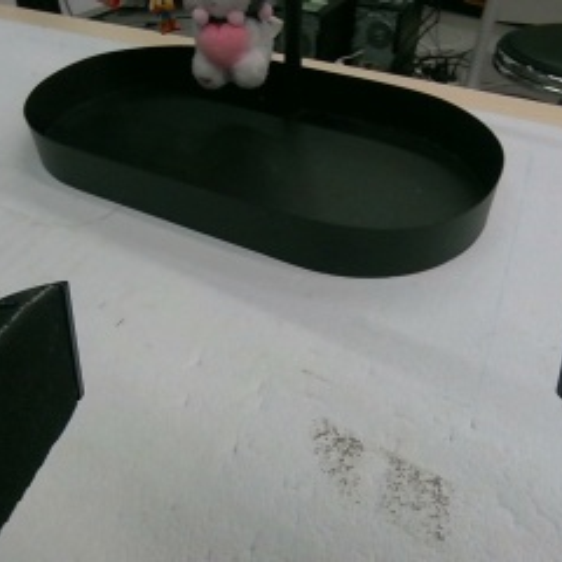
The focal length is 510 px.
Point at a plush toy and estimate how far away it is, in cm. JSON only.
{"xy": [235, 38], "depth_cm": 29.6}
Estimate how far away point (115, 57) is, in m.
0.372
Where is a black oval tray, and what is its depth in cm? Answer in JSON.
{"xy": [329, 169], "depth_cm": 30.8}
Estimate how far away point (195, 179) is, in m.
0.303
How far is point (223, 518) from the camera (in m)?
0.162
